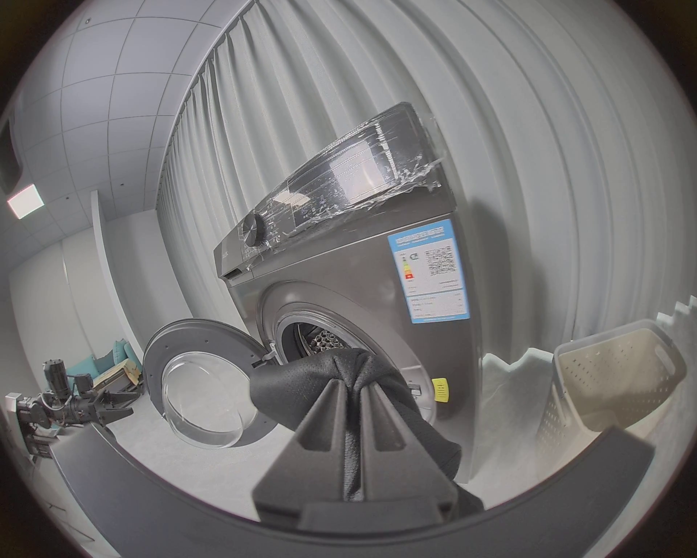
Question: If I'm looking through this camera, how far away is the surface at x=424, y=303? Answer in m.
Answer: 0.202 meters.

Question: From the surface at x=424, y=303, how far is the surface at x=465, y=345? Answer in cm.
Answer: 7.3 centimeters.

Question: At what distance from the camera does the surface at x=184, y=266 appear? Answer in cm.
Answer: 236.4 centimeters.

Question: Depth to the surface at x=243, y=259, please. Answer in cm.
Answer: 36.0 centimeters.

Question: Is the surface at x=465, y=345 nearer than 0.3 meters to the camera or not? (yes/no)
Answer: Yes.

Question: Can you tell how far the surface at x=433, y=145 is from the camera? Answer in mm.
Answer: 146 millimeters.

